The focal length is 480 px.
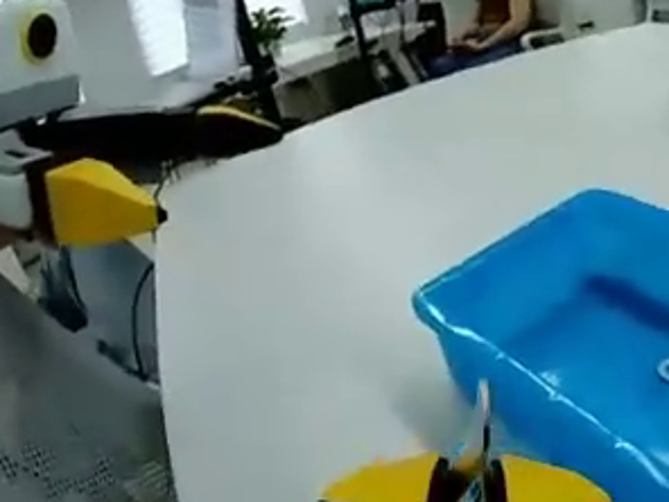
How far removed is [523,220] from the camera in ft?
1.032

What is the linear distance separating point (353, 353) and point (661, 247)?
16.9cm

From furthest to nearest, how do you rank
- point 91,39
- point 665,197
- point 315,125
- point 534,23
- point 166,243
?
1. point 91,39
2. point 534,23
3. point 315,125
4. point 166,243
5. point 665,197

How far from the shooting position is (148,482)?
8.78 inches

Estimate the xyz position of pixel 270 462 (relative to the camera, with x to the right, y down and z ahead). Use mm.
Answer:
(-35, 99, 211)

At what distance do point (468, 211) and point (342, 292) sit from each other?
0.119 meters

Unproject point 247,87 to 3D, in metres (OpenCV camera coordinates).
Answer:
(-0.158, -0.271, 0.774)

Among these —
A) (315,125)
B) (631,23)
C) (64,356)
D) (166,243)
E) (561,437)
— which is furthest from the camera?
(631,23)

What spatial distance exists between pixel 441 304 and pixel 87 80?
4374 mm

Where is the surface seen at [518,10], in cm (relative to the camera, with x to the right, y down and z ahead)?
(74.9, -105.2, 176.6)

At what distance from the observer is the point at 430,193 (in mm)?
401

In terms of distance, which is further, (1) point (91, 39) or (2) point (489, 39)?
(1) point (91, 39)

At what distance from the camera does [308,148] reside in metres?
0.646

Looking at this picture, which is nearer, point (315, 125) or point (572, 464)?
point (572, 464)

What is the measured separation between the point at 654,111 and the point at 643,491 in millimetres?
454

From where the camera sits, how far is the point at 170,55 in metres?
3.770

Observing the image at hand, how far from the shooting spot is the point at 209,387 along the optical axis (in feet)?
0.898

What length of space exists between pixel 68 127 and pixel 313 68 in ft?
6.435

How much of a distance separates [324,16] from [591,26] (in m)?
2.392

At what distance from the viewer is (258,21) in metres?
2.795

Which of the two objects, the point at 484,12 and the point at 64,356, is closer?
the point at 64,356

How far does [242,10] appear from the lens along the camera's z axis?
33.01 inches

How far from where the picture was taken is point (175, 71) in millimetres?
3834
